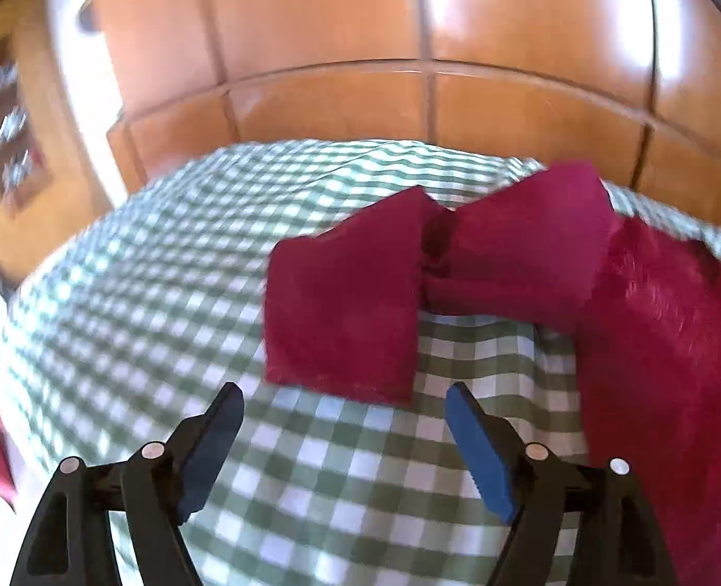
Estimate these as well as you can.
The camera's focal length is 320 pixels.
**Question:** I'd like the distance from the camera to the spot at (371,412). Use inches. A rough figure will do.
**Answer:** The range from the camera to the spot at (371,412) is 6 inches.

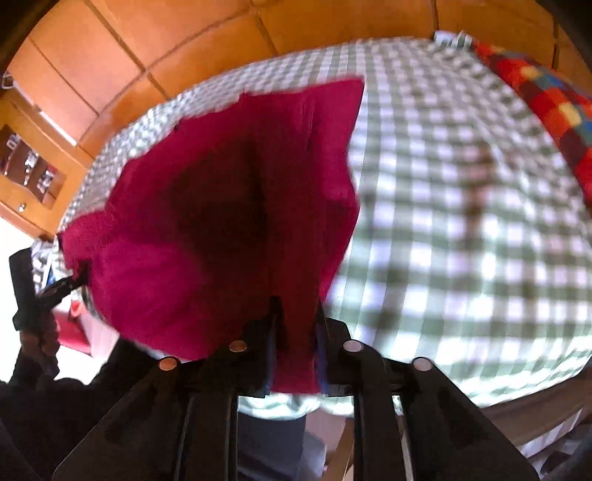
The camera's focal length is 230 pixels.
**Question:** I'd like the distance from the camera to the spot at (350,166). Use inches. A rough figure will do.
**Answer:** The range from the camera to the spot at (350,166) is 7 inches.

